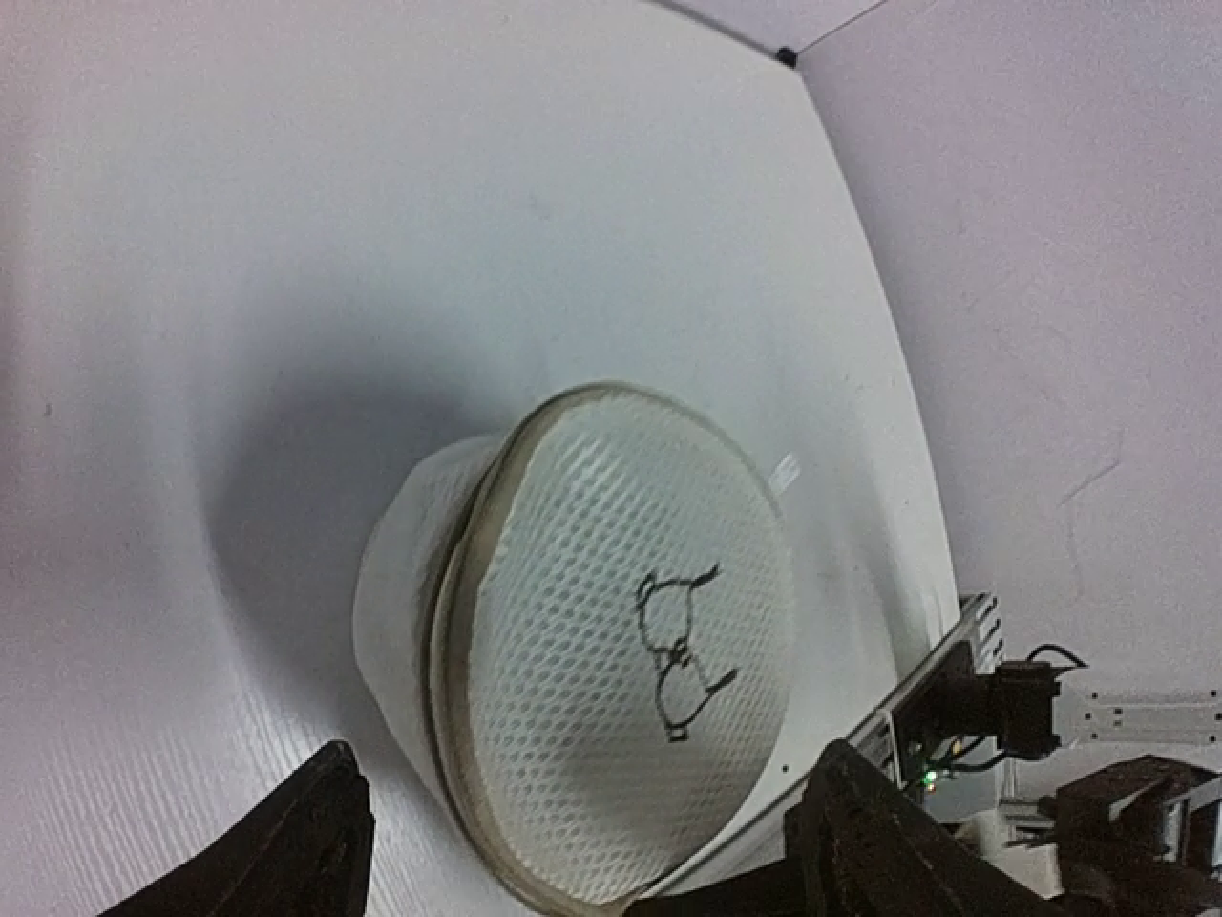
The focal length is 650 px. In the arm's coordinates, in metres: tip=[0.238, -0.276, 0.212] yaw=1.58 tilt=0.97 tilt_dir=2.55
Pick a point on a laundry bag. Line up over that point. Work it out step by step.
Laundry bag: pixel (573, 631)
Going straight down, the gripper lands at: (423, 736)
Offset right in the picture ≈ 0.039 m
Offset up in the picture ≈ 0.027 m
Picture right, in the arm's axes = (cos(yaw), sin(yaw)) = (cos(1.58), sin(1.58)) = (-0.009, 1.000)
Picture up, in the arm's axes = (-sin(yaw), cos(yaw)) = (-1.000, -0.009)
Move = offset right × picture right + offset up × picture up = 0.039 × (-0.009, 1.000) + 0.027 × (-1.000, -0.009) = (-0.027, 0.039) m
Target = tip + move = (0.238, -0.276) + (-0.027, 0.039) = (0.211, -0.237) m
Length of the move = √((-0.027)² + 0.039²) = 0.047 m
Lined up already (within 0.02 m)? 0.047 ≥ 0.02, so no
